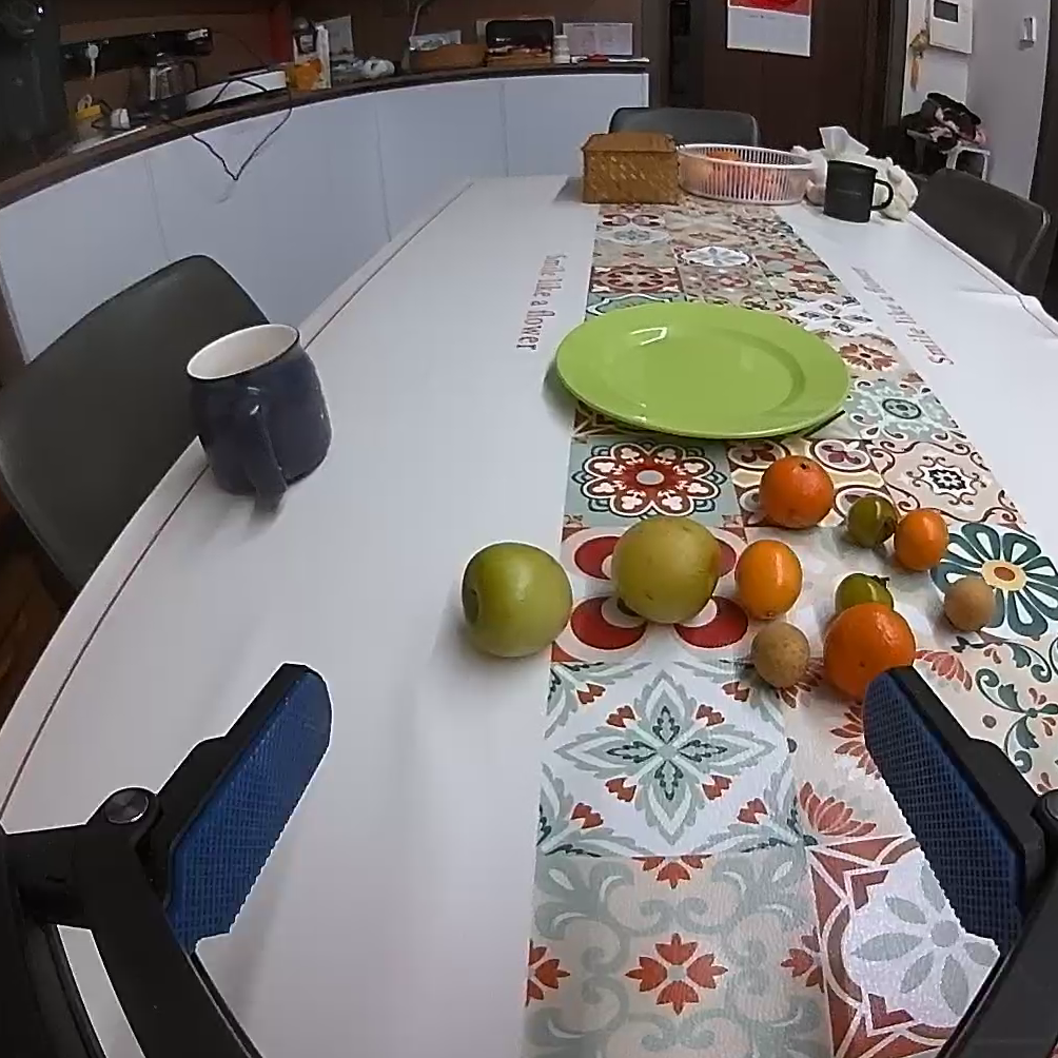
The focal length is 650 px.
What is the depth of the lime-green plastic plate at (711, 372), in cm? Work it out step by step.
Actual size ≈ 21.9 cm
Edges: (555, 357), (847, 383)
Size in the image = sqrt((847 - 555)^2 + (383 - 357)^2) = 293 px
Depth = focal length * actual size / size in the image = 650 * 21.9 / 293 = 48.6 cm
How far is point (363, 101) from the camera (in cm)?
167.7
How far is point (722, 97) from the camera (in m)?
2.183
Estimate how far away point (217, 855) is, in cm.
6.4
